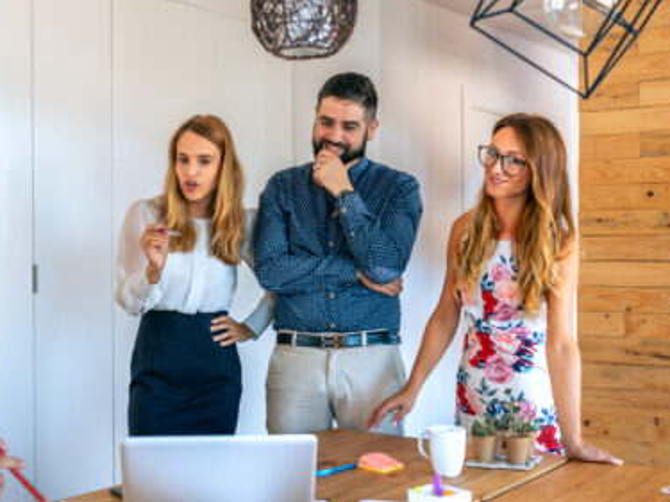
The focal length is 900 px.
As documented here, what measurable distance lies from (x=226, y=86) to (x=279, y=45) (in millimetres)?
2125

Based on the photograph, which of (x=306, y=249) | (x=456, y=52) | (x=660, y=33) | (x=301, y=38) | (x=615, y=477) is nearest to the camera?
(x=615, y=477)

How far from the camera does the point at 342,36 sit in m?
2.37

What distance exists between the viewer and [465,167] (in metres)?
5.55

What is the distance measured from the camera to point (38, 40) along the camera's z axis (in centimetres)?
354

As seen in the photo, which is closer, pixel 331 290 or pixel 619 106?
pixel 331 290

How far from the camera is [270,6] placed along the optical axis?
2326mm

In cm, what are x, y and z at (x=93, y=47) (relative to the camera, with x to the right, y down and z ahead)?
(-103, -87, 377)

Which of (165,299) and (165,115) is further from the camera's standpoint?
(165,115)

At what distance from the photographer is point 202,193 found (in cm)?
267

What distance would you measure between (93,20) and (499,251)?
87.3 inches

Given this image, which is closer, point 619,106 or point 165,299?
point 165,299

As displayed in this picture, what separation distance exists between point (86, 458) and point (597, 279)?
221cm

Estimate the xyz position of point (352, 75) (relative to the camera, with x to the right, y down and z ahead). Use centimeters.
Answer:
(5, -53, 274)

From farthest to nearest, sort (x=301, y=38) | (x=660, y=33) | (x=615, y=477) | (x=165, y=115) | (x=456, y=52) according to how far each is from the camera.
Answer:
(x=456, y=52) > (x=165, y=115) > (x=660, y=33) > (x=301, y=38) > (x=615, y=477)

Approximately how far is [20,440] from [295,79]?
7.81 ft

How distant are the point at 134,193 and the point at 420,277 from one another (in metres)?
1.84

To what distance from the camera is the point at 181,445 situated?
140 cm

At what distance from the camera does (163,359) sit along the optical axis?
104 inches

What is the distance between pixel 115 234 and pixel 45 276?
15.4 inches

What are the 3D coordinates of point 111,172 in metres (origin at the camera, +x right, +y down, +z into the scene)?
(-0.98, -0.34, 3.86)

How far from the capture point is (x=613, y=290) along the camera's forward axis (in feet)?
11.5

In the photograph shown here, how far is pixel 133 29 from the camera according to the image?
3.95 meters
